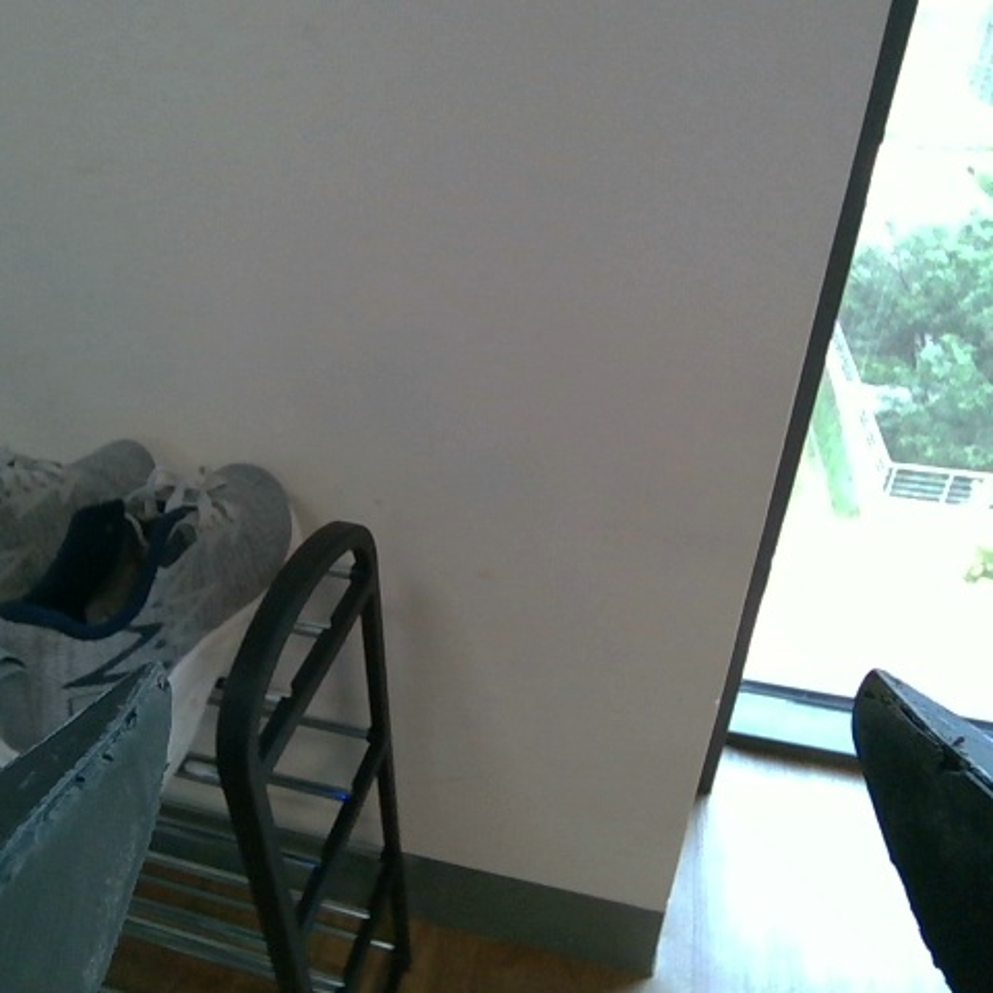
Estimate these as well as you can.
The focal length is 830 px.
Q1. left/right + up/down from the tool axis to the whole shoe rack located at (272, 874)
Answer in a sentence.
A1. Getting the TCP in line with the whole shoe rack located at (272, 874) takes 91 mm left and 276 mm down.

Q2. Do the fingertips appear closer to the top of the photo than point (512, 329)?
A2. No.

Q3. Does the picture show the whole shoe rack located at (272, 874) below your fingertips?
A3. Yes.

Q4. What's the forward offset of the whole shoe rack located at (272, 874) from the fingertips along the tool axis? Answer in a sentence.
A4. Along the gripper's pointing direction, the whole shoe rack located at (272, 874) lies ahead of the fingertips by 173 mm.

